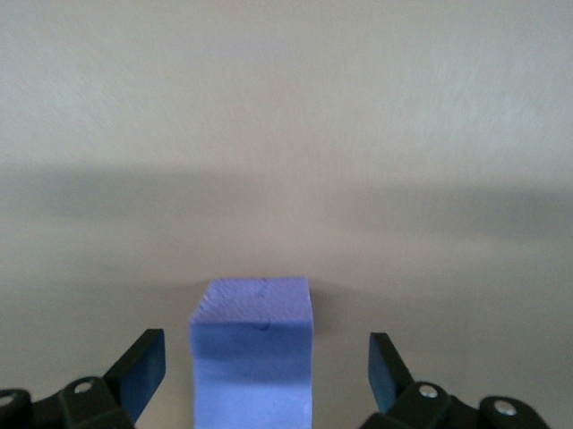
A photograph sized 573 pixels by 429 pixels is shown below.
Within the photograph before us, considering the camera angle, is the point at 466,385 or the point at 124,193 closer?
the point at 124,193

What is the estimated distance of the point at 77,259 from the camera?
0.214 meters

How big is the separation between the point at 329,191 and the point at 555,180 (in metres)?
0.133

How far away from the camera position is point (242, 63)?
0.191 metres

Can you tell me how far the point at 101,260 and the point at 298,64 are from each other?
16.6 cm

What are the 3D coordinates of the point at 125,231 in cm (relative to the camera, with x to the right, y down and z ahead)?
(-10.0, 0.8, 21.0)

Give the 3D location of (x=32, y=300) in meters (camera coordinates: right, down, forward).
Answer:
(-0.164, 0.053, 0.220)

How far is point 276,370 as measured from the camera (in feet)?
0.522

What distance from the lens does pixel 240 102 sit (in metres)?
0.195

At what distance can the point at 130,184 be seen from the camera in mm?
205

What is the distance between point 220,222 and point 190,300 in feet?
0.182

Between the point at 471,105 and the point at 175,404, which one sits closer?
the point at 471,105

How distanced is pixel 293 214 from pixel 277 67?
0.083 metres

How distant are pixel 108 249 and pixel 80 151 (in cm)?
6.1

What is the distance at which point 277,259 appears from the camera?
213 millimetres

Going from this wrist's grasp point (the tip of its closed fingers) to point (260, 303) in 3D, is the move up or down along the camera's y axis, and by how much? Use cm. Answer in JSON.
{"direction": "up", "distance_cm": 1.9}

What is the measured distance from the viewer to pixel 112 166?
0.665 ft

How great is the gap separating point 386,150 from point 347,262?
70 mm

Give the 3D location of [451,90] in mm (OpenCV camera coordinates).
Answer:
(91, -72, 193)

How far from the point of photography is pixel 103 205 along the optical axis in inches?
8.16

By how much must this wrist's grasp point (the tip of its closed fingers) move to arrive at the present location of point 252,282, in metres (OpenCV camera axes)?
(-0.012, -0.024, 0.042)

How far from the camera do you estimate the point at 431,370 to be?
0.750 ft

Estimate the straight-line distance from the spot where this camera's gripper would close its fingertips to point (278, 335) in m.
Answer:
0.013

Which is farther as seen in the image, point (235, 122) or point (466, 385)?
point (466, 385)

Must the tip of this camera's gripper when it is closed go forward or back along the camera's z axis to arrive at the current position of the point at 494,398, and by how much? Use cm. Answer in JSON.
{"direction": "back", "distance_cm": 6.4}
